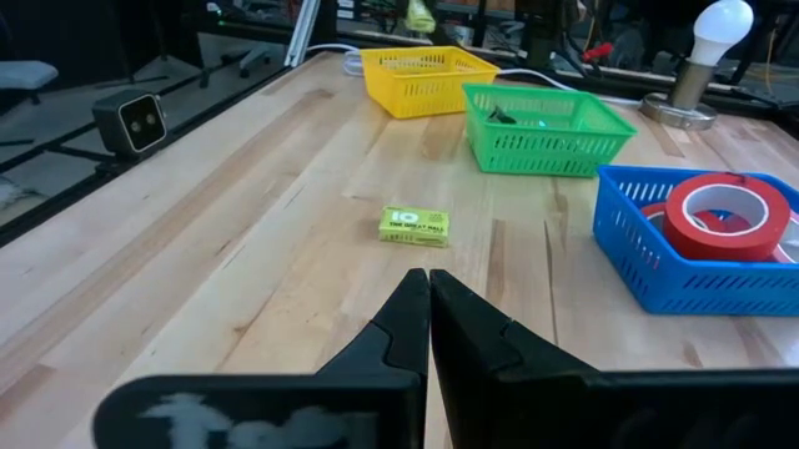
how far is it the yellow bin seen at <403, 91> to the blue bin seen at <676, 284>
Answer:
Roughly 34.2 centimetres.
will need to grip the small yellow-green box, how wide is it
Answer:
Roughly 2.8 centimetres.
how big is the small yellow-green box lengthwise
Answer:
Roughly 5.1 centimetres.
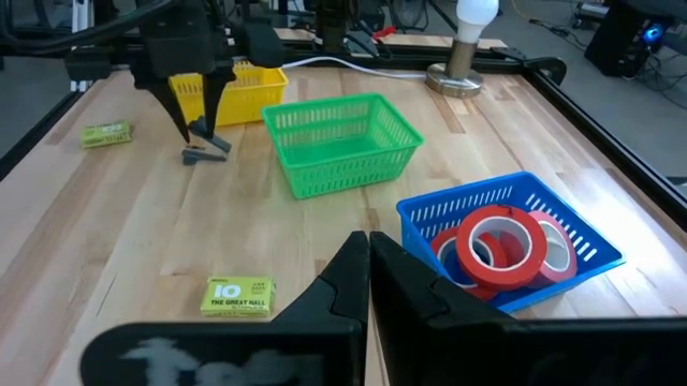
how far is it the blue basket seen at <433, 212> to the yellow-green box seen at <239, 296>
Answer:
Roughly 18.0 centimetres.
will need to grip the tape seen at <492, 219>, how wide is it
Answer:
Roughly 6.1 centimetres.
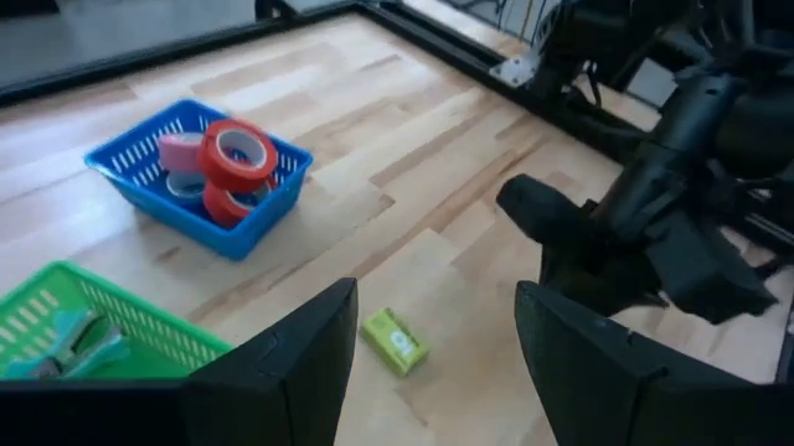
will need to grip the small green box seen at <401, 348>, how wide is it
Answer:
Roughly 2.8 centimetres.
